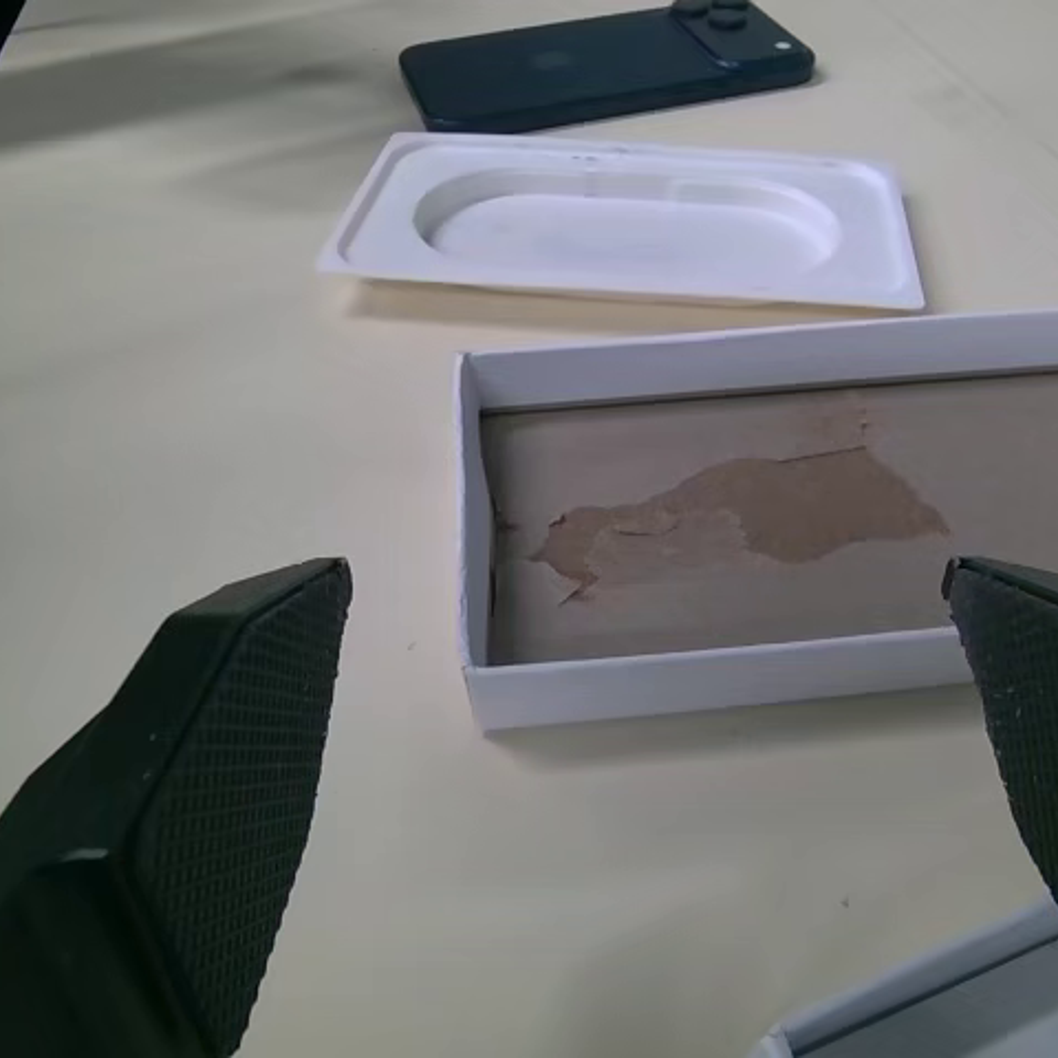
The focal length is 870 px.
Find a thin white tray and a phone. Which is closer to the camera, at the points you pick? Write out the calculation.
Thin white tray: pixel (474, 210), depth ≈ 29.0 cm
Phone: pixel (679, 76), depth ≈ 34.5 cm
Comparison: 29.0 < 34.5
Answer: thin white tray
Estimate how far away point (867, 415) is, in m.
0.22
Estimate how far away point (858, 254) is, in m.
0.26
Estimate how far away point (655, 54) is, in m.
0.36
